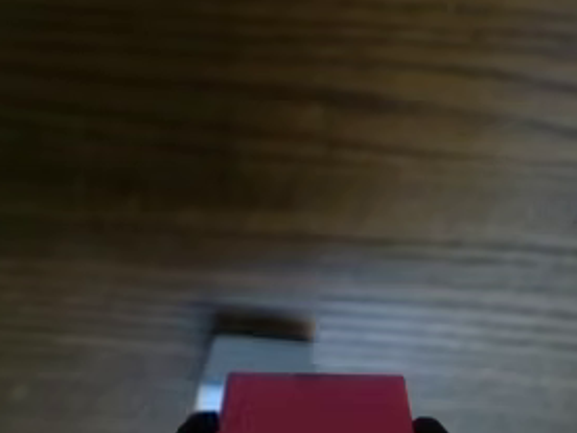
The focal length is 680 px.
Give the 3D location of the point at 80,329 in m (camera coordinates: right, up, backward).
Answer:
(-0.053, -0.029, -0.174)

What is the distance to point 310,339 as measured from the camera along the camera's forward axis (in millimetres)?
173

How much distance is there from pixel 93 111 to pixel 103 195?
20 mm

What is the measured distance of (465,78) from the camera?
0.156m

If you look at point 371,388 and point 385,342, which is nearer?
point 371,388

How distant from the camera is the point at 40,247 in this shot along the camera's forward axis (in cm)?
16.9

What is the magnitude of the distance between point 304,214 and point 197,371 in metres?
0.050

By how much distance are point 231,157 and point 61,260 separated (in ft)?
0.163

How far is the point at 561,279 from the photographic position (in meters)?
0.167

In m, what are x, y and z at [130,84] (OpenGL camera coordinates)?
(-0.037, 0.031, -0.158)

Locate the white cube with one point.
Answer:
(212, 392)

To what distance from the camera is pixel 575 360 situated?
0.172 meters

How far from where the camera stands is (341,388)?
9.0 cm

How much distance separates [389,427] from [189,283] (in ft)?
0.308

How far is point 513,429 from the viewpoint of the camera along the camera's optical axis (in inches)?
6.98

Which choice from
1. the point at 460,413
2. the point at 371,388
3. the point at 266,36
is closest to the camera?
the point at 371,388

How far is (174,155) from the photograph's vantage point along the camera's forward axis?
16.2 cm

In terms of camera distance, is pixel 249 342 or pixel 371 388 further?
pixel 249 342
